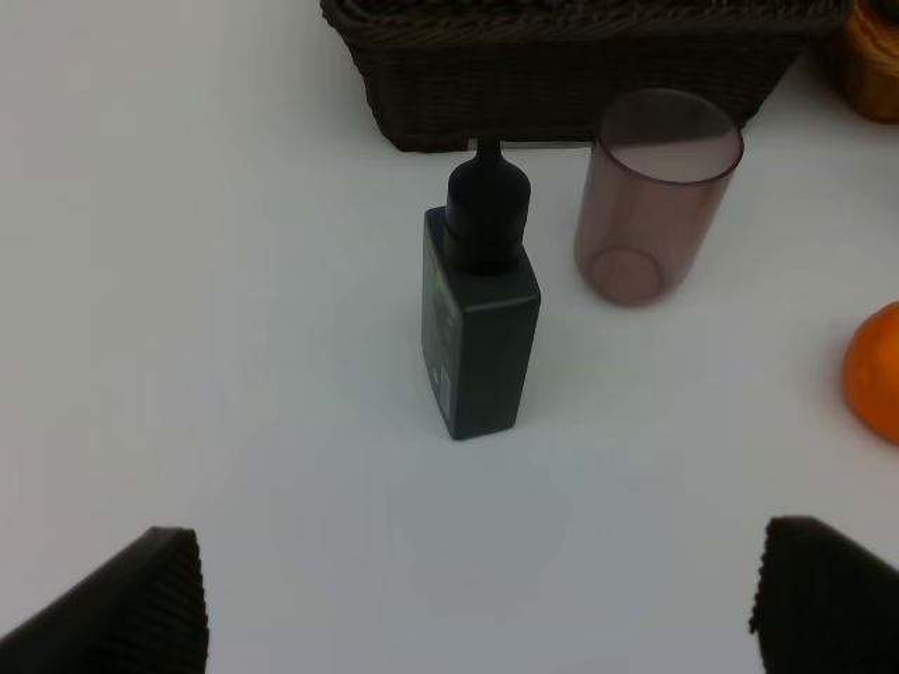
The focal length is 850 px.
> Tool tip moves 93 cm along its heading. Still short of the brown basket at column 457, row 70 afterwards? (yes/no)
no
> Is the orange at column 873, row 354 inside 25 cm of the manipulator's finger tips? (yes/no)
no
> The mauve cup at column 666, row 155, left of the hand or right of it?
right
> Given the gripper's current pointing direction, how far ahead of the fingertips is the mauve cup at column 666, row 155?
around 0.314 m
